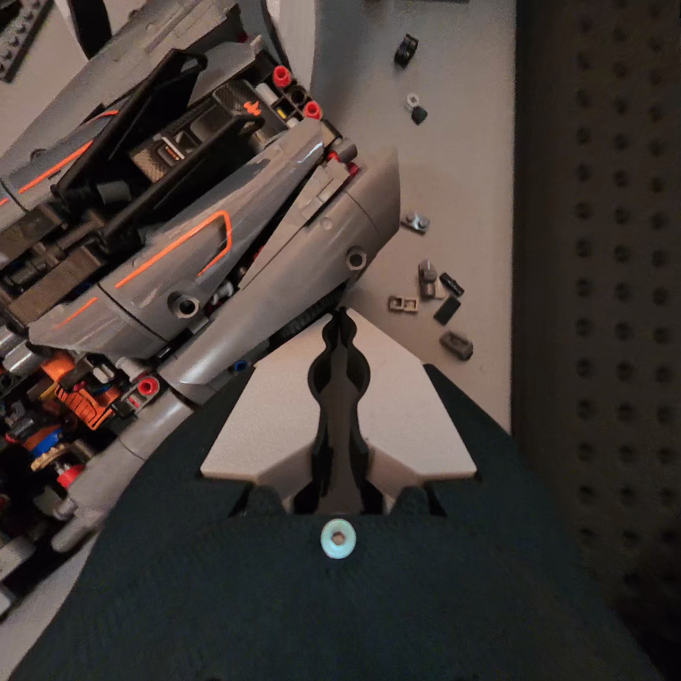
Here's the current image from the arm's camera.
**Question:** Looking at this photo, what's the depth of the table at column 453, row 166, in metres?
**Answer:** approx. 0.174m

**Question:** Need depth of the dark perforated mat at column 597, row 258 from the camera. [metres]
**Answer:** approx. 0.156m

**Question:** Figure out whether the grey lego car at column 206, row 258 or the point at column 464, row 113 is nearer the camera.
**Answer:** the grey lego car at column 206, row 258

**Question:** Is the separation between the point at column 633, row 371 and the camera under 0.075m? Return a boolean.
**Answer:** false

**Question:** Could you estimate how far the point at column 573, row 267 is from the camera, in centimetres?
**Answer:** approx. 15.5cm

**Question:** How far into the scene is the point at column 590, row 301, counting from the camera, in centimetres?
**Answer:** approx. 15.4cm

